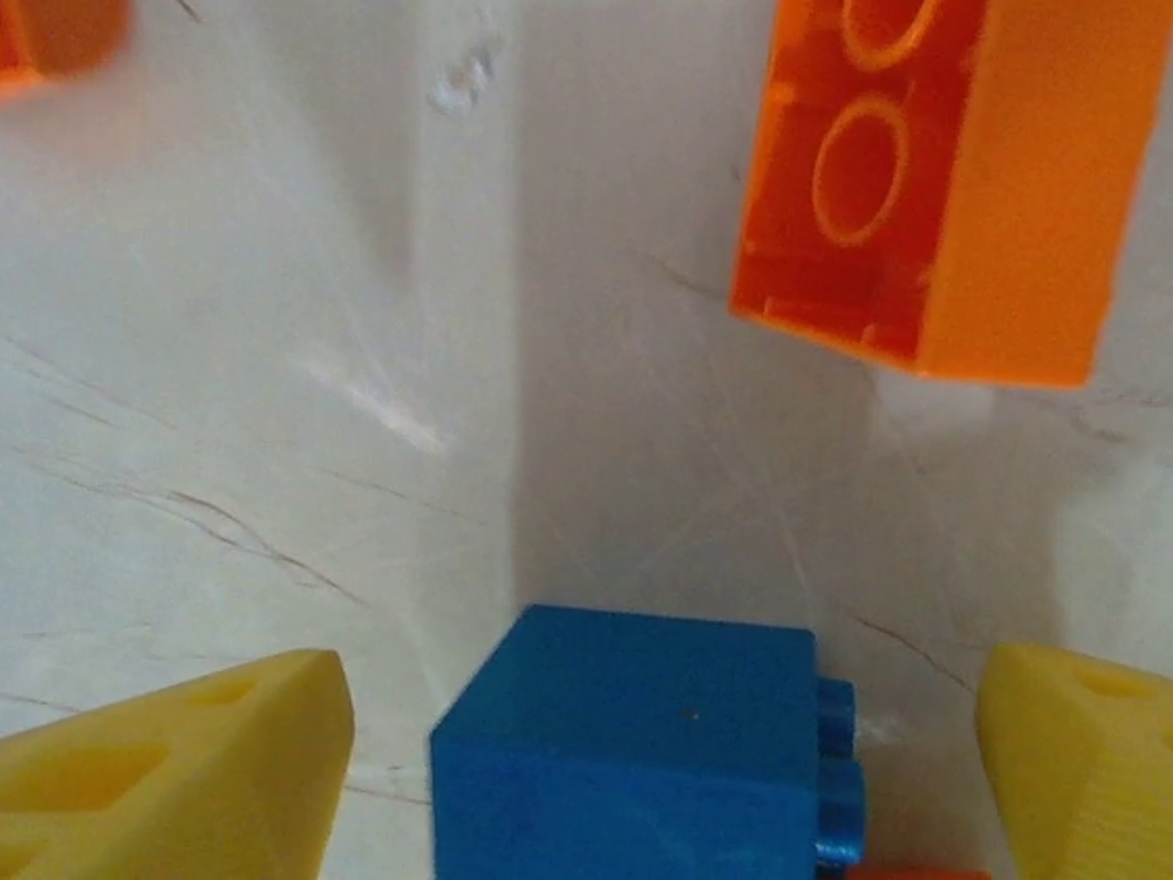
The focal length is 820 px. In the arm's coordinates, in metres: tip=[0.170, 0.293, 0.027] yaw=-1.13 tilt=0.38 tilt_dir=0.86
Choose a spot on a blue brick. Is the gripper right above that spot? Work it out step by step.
Blue brick: pixel (638, 755)
Where the gripper would land: (662, 690)
Gap right in the image ≈ 0.000 m
Gap up in the image ≈ 0.001 m
Image right, in the arm's axes = (cos(yaw), sin(yaw)) = (cos(-1.13), sin(-1.13)) = (0.427, -0.904)
Image up, in the arm's axes = (-sin(yaw), cos(yaw)) = (0.904, 0.427)
Move = gap right × image right + gap up × image up = 0.000 × (0.427, -0.904) + 0.001 × (0.904, 0.427) = (0.001, 0.000) m
Goal = tip + move = (0.170, 0.293) + (0.001, 0.000) = (0.171, 0.293) m
Distance to move = √(0.001² + 0.000²) = 0.001 m
Lined up (within 0.02 m)? 0.001 < 0.02, so yes
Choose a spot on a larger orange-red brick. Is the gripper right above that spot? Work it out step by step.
Larger orange-red brick: pixel (973, 128)
Where the gripper would land: (662, 690)
Gap right in the image ≈ 0.026 m
Gap up in the image ≈ 0.056 m
Image right, in the arm's axes = (cos(yaw), sin(yaw)) = (cos(-1.13), sin(-1.13)) = (0.427, -0.904)
Image up, in the arm's axes = (-sin(yaw), cos(yaw)) = (0.904, 0.427)
Move = gap right × image right + gap up × image up = 0.026 × (0.427, -0.904) + 0.056 × (0.904, 0.427) = (0.062, 0.000) m
Goal = tip + move = (0.170, 0.293) + (0.062, 0.000) = (0.232, 0.293) m
Distance to move = √(0.062² + 0.000²) = 0.062 m
Lined up (within 0.02 m)? 0.062 ≥ 0.02, so no
